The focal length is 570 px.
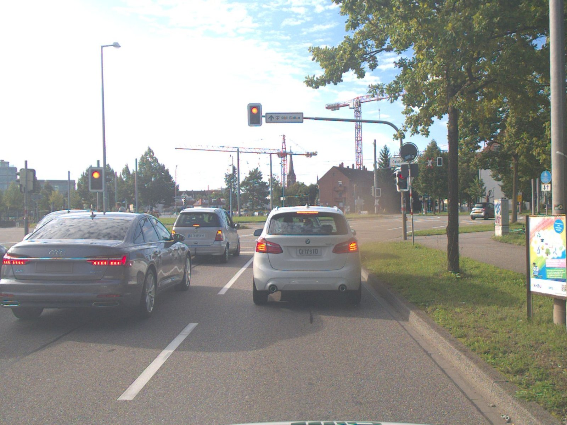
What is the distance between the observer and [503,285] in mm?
9768

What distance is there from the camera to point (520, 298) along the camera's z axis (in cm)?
830

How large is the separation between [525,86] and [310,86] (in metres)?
4.44

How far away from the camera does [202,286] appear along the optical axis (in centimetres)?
1169

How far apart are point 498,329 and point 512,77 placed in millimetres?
6225

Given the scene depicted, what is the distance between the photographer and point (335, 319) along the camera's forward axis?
8.02m

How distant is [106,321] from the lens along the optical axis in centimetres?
725

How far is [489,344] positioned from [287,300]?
4.19 meters

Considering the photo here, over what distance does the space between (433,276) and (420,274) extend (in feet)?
1.29

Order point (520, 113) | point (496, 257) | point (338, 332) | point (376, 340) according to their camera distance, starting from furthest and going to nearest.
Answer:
point (496, 257)
point (520, 113)
point (338, 332)
point (376, 340)

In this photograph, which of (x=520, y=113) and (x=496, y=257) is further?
(x=496, y=257)

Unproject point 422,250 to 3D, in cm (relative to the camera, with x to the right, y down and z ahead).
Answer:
(433, 112, 1765)

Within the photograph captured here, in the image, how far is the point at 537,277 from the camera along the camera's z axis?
6.62 meters

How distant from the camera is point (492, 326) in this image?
635 centimetres

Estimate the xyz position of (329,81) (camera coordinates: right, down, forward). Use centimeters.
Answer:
(100, -273, 1250)

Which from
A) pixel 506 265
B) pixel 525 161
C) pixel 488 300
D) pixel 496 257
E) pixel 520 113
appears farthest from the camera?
pixel 525 161

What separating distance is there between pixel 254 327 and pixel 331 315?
1.38 m

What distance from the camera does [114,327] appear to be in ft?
24.2

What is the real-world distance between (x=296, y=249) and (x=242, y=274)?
5.15 meters

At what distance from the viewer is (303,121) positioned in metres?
26.6

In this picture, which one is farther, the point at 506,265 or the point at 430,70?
the point at 506,265

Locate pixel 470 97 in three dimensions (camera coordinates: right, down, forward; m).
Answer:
(4.04, -2.38, 12.22)
